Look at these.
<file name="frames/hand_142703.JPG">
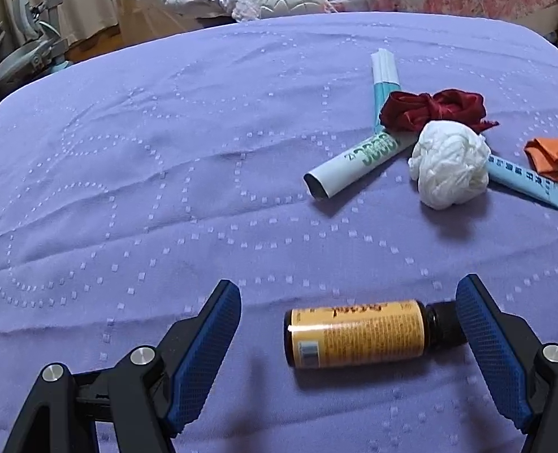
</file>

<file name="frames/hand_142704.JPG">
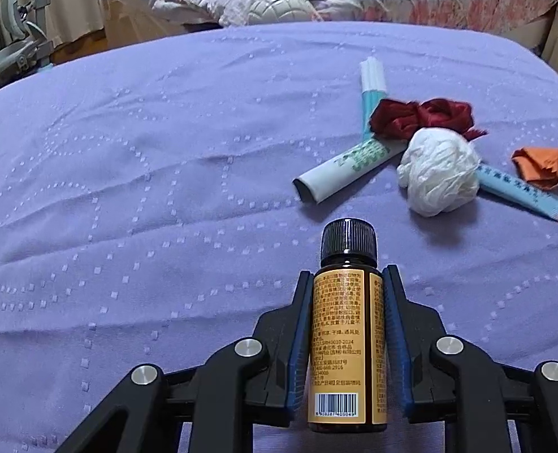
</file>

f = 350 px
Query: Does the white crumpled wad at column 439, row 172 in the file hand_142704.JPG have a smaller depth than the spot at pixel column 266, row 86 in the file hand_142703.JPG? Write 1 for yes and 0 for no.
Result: 1
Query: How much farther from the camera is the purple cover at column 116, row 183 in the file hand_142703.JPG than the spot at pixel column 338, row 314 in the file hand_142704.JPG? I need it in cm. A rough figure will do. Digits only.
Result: 11
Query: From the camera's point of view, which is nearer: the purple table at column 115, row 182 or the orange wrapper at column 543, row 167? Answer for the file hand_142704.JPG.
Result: orange wrapper
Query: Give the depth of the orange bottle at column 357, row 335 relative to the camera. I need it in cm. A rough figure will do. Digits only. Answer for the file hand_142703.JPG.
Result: 12
